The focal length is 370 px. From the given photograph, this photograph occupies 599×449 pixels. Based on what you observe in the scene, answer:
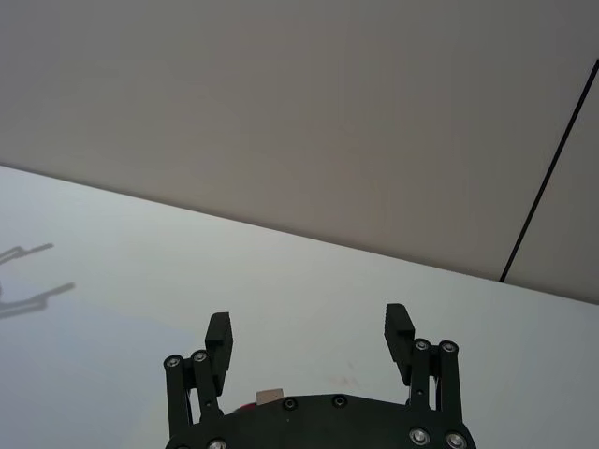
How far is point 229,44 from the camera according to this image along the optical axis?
381mm

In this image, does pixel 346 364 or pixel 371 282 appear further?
pixel 371 282

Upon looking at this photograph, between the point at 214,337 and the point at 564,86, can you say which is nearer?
the point at 214,337

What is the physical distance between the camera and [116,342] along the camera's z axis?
1.047 ft

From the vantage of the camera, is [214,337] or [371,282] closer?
[214,337]

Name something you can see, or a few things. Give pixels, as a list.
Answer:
- stamp (269, 395)

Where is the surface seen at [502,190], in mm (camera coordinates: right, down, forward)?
(205, -35, 374)

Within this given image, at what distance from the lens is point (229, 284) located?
1.267 ft

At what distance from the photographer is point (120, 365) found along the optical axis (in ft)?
0.990

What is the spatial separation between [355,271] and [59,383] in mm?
291

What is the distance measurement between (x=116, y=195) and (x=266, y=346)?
0.342 metres

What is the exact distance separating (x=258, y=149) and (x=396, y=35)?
0.189 m

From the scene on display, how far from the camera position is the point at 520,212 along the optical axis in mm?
379

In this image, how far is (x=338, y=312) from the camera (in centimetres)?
36.4

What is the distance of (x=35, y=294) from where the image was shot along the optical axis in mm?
359

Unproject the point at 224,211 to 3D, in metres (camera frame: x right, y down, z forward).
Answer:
(-0.104, -0.017, 0.495)

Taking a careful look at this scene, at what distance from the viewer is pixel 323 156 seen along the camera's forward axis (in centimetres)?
41.2

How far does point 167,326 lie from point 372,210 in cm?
25.1
